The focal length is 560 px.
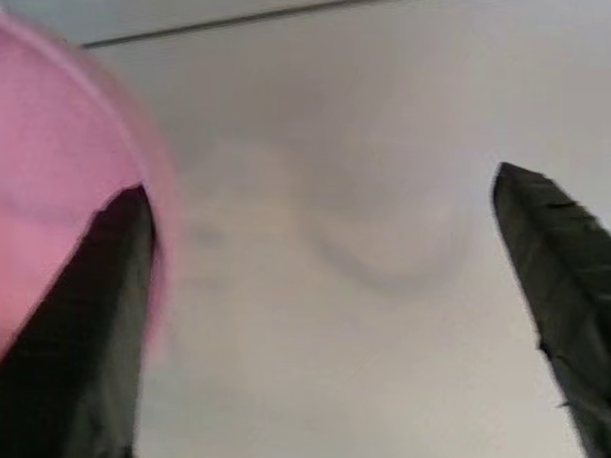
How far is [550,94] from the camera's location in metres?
0.189

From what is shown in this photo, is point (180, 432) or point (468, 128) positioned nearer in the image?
point (468, 128)

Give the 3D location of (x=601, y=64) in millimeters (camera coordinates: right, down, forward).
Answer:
(94, -52, 180)

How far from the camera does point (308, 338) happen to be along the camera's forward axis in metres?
0.265

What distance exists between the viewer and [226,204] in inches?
10.18

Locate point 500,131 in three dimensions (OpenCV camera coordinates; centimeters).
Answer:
(6.8, -3.4, 19.9)

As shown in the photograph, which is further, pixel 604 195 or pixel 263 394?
pixel 263 394

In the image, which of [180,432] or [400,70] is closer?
[400,70]

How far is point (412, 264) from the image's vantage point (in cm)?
23.0

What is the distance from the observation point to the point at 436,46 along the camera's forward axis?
0.649ft

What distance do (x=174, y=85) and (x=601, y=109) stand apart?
0.170 metres

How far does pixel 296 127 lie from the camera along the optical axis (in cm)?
23.1

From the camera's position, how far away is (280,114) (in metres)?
0.231

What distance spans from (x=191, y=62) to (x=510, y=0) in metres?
0.130

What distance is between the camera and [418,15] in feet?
0.645

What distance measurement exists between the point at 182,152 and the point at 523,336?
166mm

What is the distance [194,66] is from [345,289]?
0.117 m

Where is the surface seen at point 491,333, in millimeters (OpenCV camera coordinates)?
(74, 42, 226)

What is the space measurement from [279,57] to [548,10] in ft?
0.322

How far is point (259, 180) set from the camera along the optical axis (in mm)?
247
